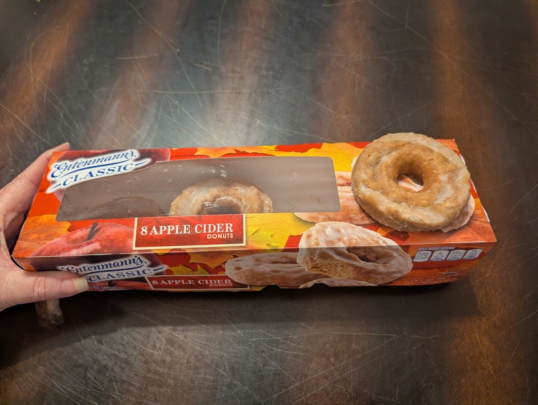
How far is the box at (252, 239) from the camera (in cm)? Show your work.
Edge pixels: (21, 226), (487, 214)
Physical span: about 37.6 cm
Span in pixels = sqrt((487 - 21)^2 + (226 - 214)^2) = 466 px
Focal length: about 370 px
Distance from the camera = focal length * physical span / span in pixels = 370 * 37.6 / 466 = 29.9 cm
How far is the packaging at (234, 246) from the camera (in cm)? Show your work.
Edge pixels: (21, 230), (487, 215)
Physical span: about 37.6 cm
Span in pixels = sqrt((487 - 21)^2 + (230 - 215)^2) = 466 px
Distance from the camera = focal length * physical span / span in pixels = 370 * 37.6 / 466 = 29.9 cm
